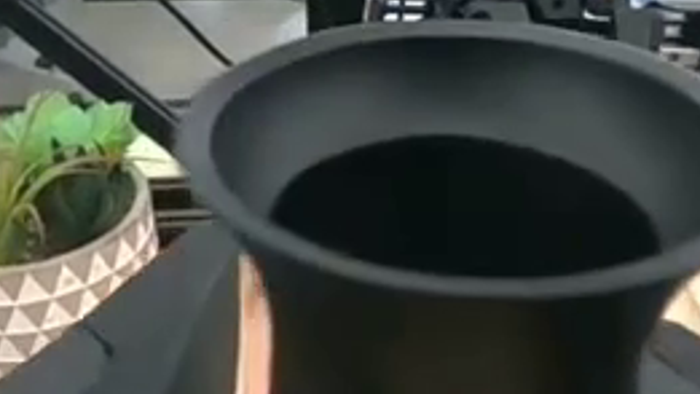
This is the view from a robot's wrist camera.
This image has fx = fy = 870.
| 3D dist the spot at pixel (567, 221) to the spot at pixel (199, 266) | 4 cm. |
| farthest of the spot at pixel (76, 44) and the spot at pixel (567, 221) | The spot at pixel (76, 44). |
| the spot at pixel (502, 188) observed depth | 9 cm. |
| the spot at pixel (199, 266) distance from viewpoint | 9 cm. |
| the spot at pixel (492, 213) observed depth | 9 cm. |
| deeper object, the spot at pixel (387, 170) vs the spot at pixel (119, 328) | The spot at pixel (387, 170). |
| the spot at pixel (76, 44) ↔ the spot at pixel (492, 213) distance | 51 cm. |
